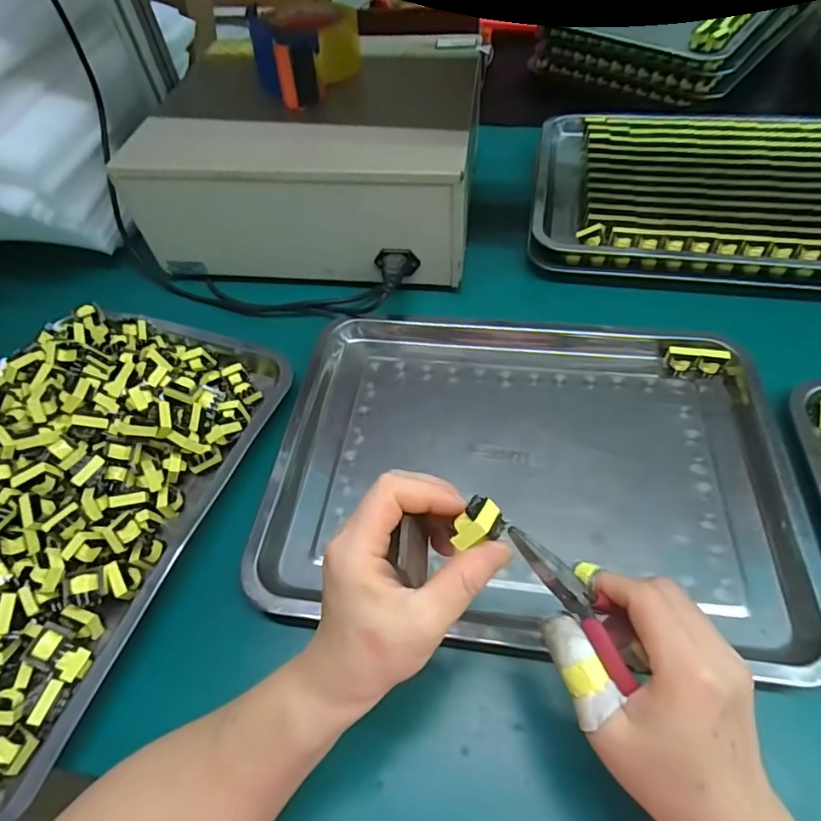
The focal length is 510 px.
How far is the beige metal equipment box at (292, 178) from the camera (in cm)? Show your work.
Edges: (109, 161), (473, 161)
Real size ≈ 41.7 cm
Size in pixels = 473 - 109 = 364 px
Depth = focal length · real size / size in pixels = 510 · 41.7 / 364 = 58.4 cm
